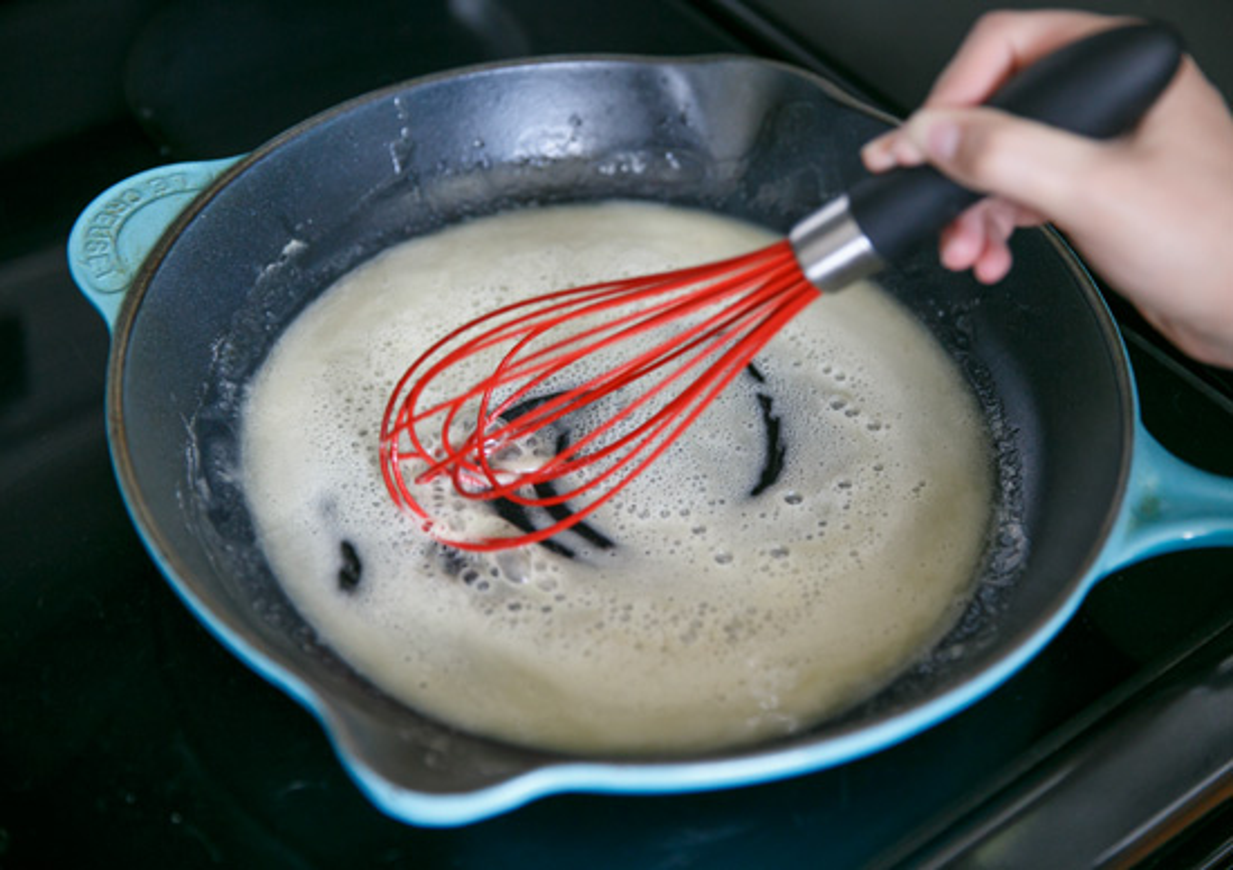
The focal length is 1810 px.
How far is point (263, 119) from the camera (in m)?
0.61
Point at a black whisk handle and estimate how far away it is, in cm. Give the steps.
Pixel: (1041, 95)
Edge pixels: (808, 270), (1175, 32)
Size in the image = √((1175 - 808)² + (270 - 32)²) = 437 px
Real size ≈ 10.2 cm
Depth = focal length · real size / size in the image = 1810 · 10.2 / 437 = 42.2 cm
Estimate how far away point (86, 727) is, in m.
0.44
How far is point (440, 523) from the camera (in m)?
0.48
